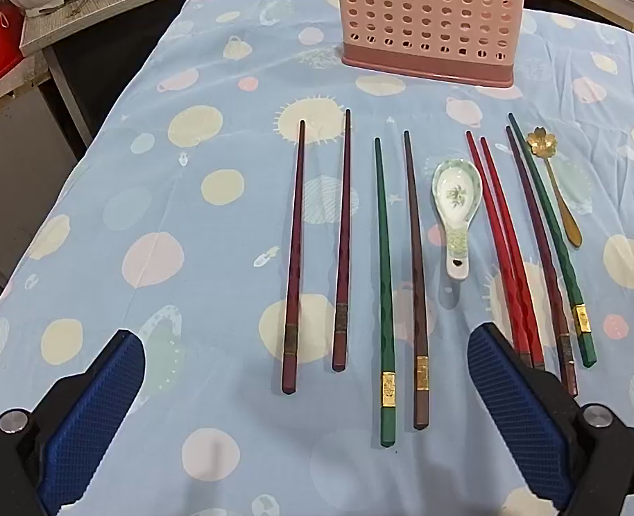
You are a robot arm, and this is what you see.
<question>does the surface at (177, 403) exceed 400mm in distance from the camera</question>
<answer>no</answer>
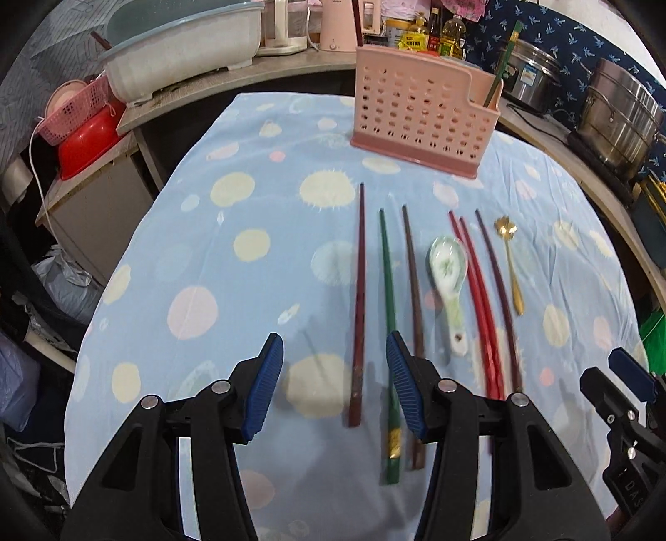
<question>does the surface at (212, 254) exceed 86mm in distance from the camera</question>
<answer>yes</answer>
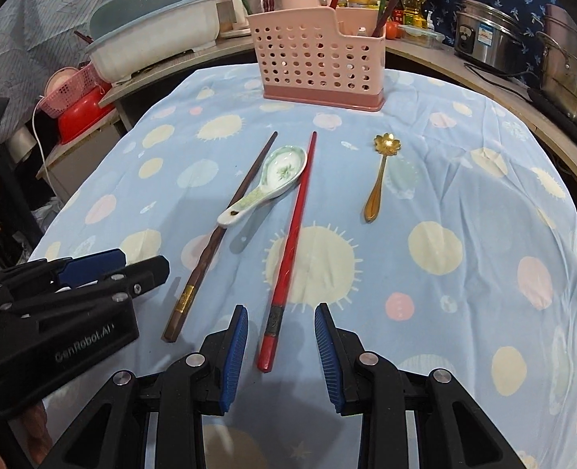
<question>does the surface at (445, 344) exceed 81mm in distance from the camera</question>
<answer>yes</answer>
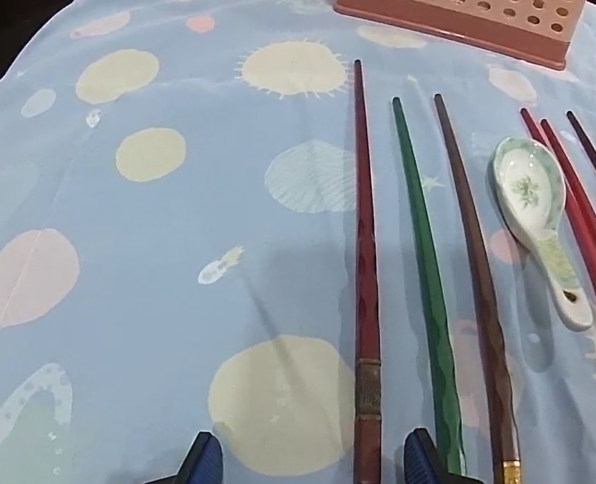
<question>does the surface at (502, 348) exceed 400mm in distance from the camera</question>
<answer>no</answer>
